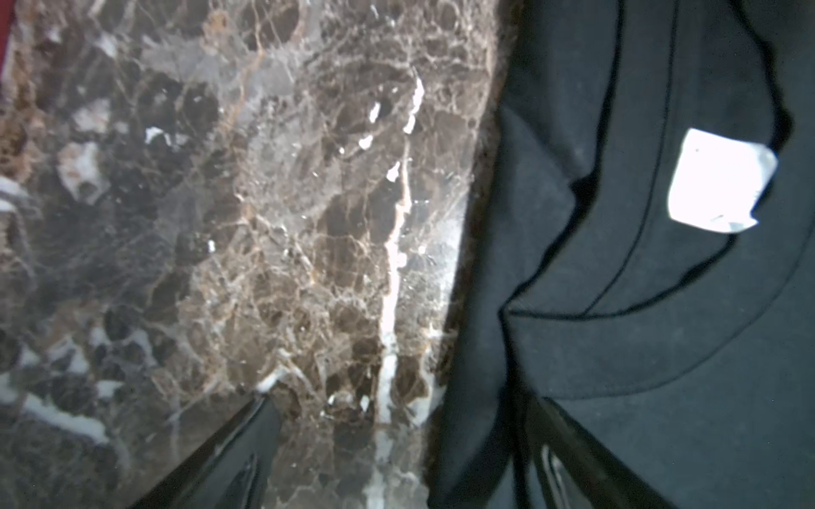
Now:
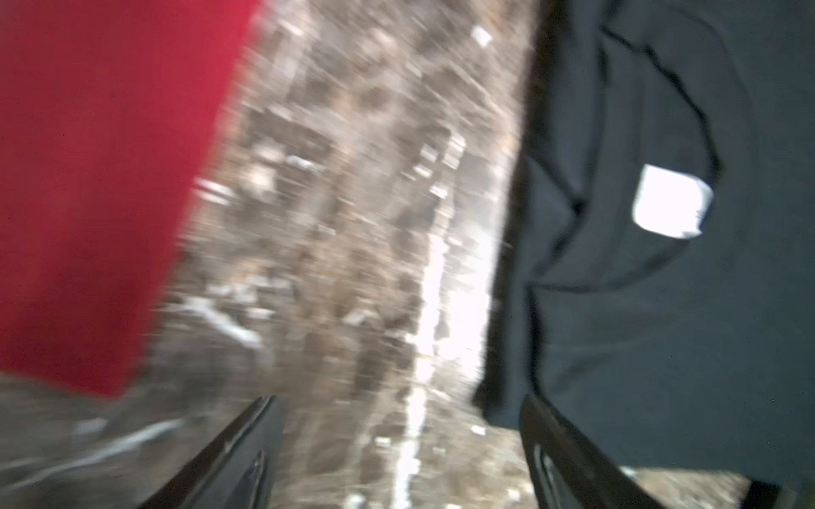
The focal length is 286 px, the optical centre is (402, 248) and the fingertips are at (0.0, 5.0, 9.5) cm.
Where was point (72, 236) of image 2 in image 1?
out of view
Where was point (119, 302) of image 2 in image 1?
out of view
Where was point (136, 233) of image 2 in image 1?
out of view
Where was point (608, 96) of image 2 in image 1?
[627, 13]
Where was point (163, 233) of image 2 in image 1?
out of view
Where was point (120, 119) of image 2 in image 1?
out of view
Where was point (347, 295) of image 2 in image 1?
[249, 347]
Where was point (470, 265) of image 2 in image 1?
[446, 285]
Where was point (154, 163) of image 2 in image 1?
out of view
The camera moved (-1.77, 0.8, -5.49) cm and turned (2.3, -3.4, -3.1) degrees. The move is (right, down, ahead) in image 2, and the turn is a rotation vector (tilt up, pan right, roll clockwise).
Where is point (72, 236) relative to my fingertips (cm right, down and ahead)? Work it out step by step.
Same point in image 1: out of view, so can't triangulate
Depth: about 12.7 cm
Right of the camera = (x - centre x) * depth / focal length = (72 - 402) * 12.7 / 286 = -14.7 cm
Down from the camera = (y - centre y) * depth / focal length = (236 - 248) * 12.7 / 286 = -0.5 cm
Offset = (right, down, depth) - fingertips = (-14.7, -0.5, 12.7) - (0.0, 5.0, 9.5) = (-14.7, -5.5, 3.2) cm
Is that point where the fingertips would close? no
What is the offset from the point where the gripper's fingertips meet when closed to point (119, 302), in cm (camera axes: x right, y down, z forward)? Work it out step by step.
Same point in image 1: out of view, so can't triangulate
Depth: about 13.1 cm
Right of the camera: about -13.0 cm
Down from the camera: about 2.3 cm
Offset = (right, down, depth) - fingertips = (-13.0, 2.3, 13.1) - (0.0, 5.0, 9.5) = (-13.0, -2.7, 3.6) cm
Is that point where the fingertips would close? no
